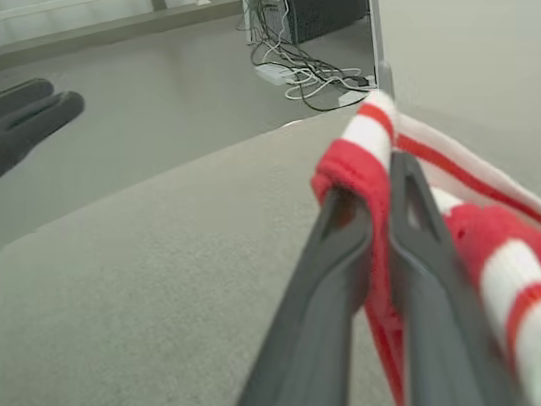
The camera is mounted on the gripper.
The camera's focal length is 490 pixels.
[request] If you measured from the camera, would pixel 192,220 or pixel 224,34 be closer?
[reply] pixel 192,220
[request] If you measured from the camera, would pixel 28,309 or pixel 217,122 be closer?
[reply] pixel 28,309
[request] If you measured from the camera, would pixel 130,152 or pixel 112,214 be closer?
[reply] pixel 112,214
